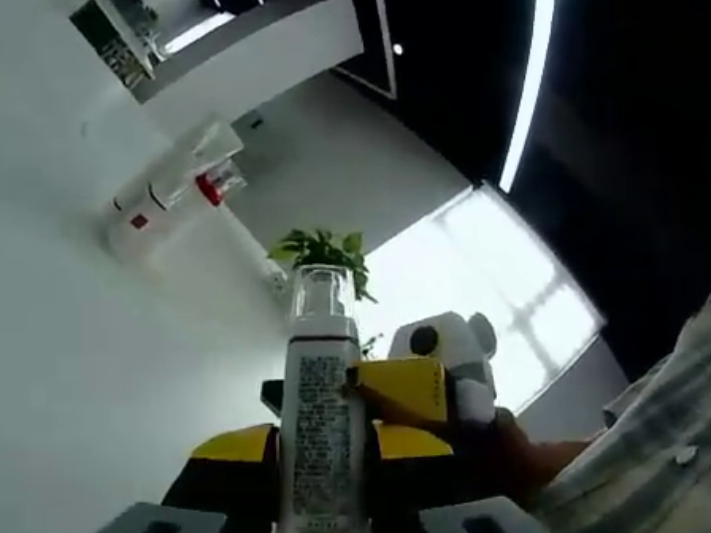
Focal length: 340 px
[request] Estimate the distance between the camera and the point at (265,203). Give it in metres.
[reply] 2.91
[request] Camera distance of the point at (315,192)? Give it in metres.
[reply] 2.90
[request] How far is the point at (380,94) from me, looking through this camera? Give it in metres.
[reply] 3.31
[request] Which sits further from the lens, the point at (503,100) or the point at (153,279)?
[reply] point at (503,100)
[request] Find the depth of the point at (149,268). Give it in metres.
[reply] 0.36
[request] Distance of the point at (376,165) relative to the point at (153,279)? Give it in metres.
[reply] 2.80
